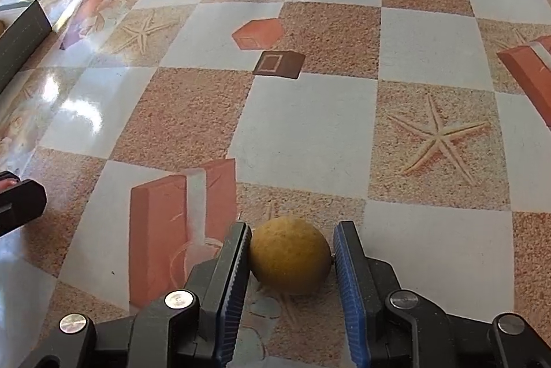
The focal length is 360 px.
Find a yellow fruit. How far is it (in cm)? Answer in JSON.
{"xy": [289, 254], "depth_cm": 10.2}
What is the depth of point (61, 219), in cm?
14.7
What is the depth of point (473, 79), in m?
0.17
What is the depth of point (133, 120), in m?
0.18
